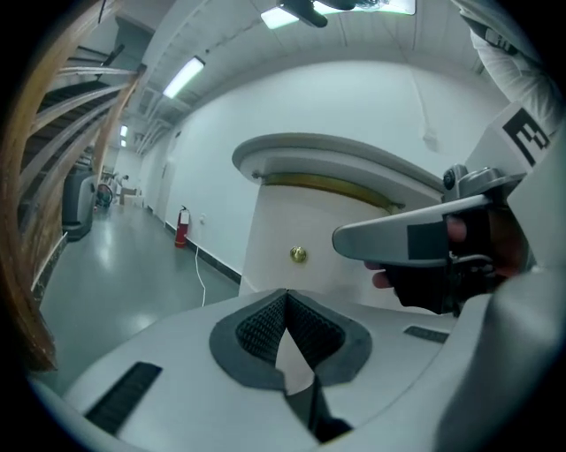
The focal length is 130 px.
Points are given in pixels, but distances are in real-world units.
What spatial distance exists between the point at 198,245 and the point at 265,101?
1632 millimetres

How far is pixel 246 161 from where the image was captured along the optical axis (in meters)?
0.260

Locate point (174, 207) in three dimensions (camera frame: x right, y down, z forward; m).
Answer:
(-1.643, -0.263, 1.662)

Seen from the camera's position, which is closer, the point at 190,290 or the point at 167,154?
the point at 190,290

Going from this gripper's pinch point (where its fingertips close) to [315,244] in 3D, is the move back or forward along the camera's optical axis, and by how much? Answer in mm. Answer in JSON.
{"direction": "forward", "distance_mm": 104}

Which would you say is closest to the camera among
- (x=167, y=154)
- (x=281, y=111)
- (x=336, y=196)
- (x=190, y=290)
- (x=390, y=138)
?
(x=336, y=196)

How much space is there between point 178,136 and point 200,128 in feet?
3.546

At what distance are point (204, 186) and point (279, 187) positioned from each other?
1.404 m

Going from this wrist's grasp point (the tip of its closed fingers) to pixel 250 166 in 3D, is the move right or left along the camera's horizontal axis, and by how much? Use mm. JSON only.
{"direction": "left", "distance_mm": 82}

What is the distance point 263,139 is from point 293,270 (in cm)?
22.3

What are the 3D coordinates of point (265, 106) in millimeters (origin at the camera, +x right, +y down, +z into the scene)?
(-178, -1124, 1014)

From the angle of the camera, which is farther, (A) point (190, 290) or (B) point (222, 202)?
(B) point (222, 202)

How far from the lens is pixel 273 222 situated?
0.248 metres

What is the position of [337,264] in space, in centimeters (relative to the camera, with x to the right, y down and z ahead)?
(8.6, 6.5, 20.4)

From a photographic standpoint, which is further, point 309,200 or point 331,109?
point 331,109

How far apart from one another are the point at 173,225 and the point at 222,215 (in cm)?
118.2

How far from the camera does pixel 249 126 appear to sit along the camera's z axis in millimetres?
1076

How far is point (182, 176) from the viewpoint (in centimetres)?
161.1

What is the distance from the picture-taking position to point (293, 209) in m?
0.230

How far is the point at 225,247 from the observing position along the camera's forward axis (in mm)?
1095

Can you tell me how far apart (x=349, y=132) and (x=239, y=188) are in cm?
91.9

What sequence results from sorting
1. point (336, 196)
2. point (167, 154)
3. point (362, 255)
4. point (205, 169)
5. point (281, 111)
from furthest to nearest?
point (167, 154)
point (205, 169)
point (281, 111)
point (336, 196)
point (362, 255)

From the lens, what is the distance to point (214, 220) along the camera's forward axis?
1.190 m

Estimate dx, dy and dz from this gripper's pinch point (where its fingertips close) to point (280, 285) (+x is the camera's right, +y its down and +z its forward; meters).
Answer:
(-0.015, 0.059, 0.122)

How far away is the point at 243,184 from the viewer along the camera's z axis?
41.30 inches

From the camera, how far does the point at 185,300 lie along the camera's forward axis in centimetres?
64.5

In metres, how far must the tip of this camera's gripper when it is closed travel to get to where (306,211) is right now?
0.137
